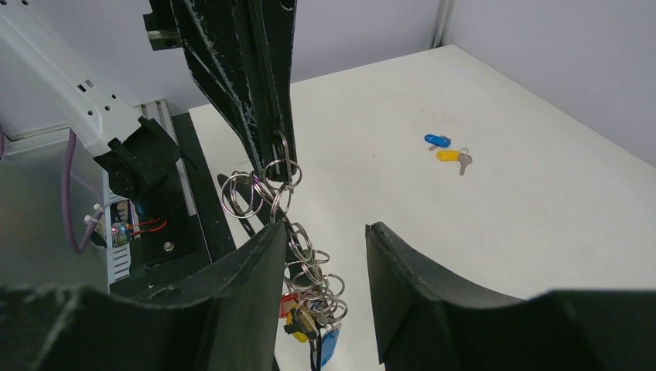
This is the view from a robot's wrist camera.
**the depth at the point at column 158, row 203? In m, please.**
~0.485 metres.

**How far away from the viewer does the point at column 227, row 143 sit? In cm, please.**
~62.5 centimetres.

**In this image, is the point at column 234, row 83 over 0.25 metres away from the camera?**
No.

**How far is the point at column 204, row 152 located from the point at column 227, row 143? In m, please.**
~0.045 metres.

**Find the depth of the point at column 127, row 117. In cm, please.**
~41.1 centimetres.

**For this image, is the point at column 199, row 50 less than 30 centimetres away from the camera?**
Yes.

